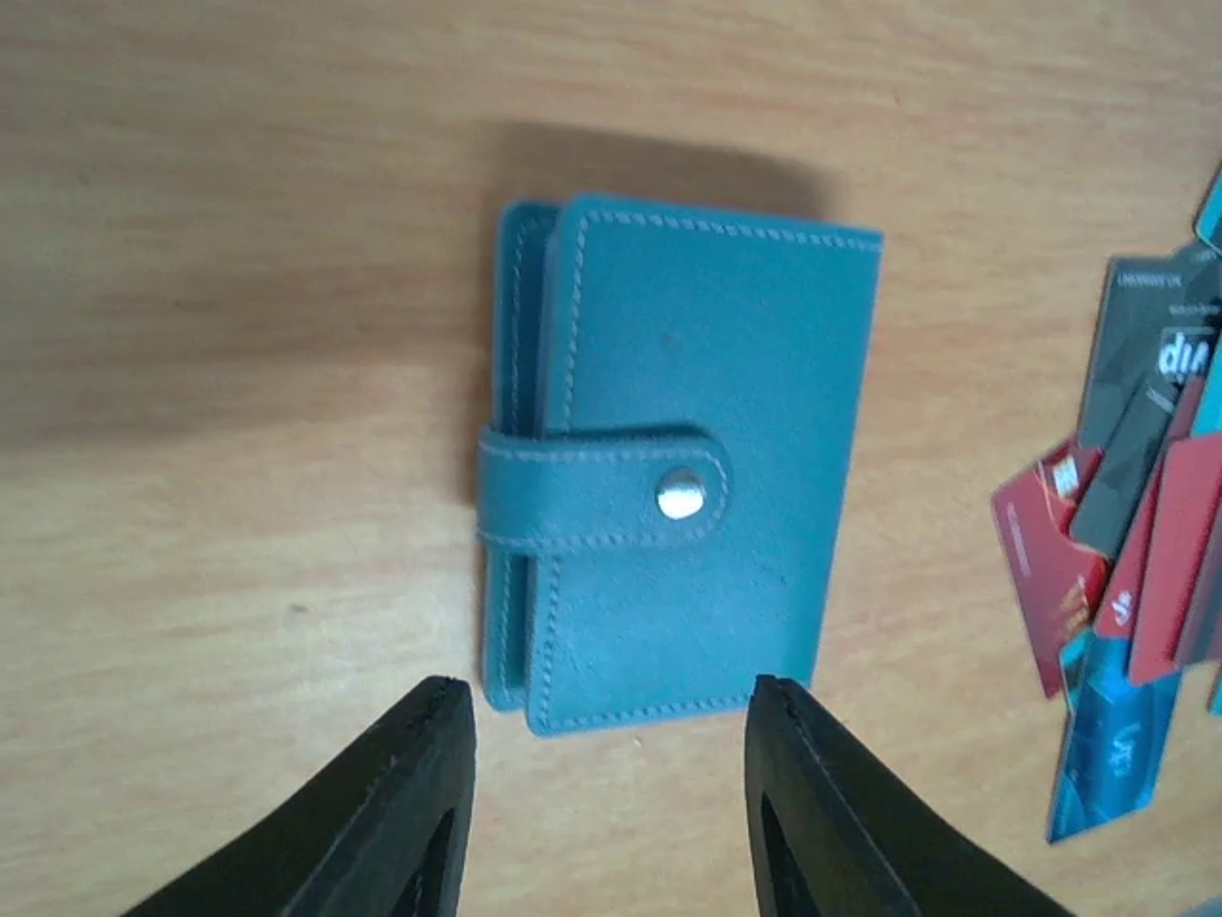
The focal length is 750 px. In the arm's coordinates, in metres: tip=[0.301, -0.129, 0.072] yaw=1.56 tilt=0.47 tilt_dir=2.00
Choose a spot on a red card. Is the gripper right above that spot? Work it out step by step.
Red card: at (1058, 574)
Where the gripper would land: (492, 562)
Gap right in the image ≈ 0.176 m
Gap up in the image ≈ -0.035 m
Image right, in the arm's axes = (cos(yaw), sin(yaw)) = (cos(1.56), sin(1.56)) = (0.011, 1.000)
Image up, in the arm's axes = (-sin(yaw), cos(yaw)) = (-1.000, 0.011)
Move = gap right × image right + gap up × image up = 0.176 × (0.011, 1.000) + (-0.035) × (-1.000, 0.011) = (0.037, 0.176) m
Target = tip + move = (0.301, -0.129) + (0.037, 0.176) = (0.338, 0.047) m
Length of the move = √(0.037² + 0.176²) = 0.180 m
Lined up (within 0.02 m)? 0.180 ≥ 0.02, so no
